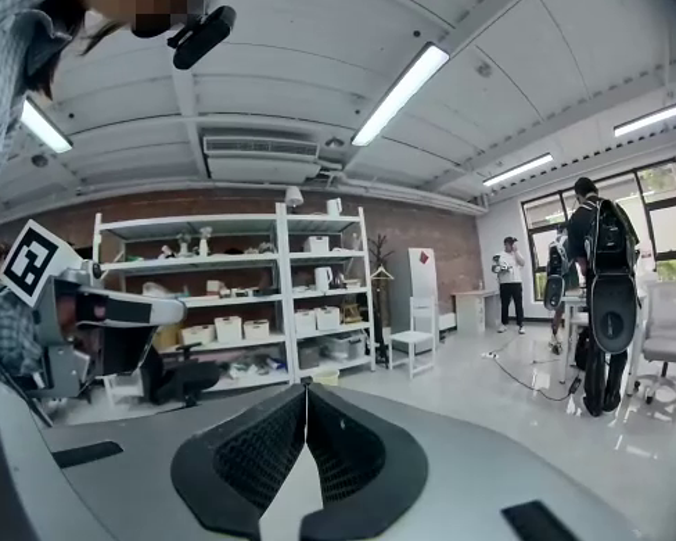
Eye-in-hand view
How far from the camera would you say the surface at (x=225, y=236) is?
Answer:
8.0 ft
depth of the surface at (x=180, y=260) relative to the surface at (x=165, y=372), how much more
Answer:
1.4 ft
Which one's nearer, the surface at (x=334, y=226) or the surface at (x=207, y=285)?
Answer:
the surface at (x=207, y=285)
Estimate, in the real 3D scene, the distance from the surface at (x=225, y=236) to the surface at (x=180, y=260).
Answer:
2.7 ft
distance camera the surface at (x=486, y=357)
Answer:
7.9 ft
